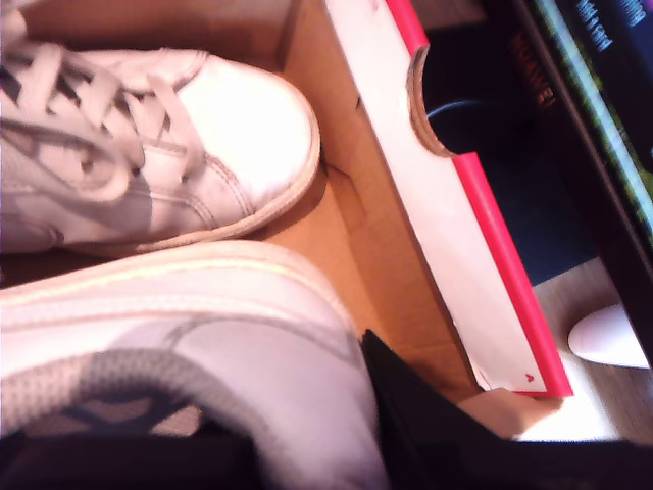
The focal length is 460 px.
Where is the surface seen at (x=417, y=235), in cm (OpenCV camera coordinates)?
(3.5, -0.4, 18.9)

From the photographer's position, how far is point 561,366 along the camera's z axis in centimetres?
14.8

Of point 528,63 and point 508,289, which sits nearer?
point 508,289

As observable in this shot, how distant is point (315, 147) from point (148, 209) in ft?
0.263

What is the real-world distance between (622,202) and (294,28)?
0.167 meters

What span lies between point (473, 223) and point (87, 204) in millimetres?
140

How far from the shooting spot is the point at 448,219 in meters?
0.170

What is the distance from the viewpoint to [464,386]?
19.3 cm

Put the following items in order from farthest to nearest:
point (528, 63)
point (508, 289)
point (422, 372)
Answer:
point (422, 372)
point (528, 63)
point (508, 289)

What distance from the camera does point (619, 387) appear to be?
0.306 meters

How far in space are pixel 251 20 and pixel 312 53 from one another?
0.105ft

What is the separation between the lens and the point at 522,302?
0.149 metres

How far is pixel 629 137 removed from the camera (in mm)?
163

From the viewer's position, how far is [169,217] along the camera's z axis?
19.5cm

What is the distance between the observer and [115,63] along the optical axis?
0.638 ft

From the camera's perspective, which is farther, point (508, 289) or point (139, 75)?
point (139, 75)

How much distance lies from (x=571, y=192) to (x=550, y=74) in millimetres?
47

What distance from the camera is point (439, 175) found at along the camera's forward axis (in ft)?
0.555

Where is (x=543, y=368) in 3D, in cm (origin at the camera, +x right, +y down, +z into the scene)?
(6.7, 3.9, 14.9)

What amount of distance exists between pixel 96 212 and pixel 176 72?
0.231 ft

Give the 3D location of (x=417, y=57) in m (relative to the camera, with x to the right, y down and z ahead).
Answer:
(0.030, -0.066, 0.165)

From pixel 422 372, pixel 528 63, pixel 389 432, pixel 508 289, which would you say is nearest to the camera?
pixel 389 432
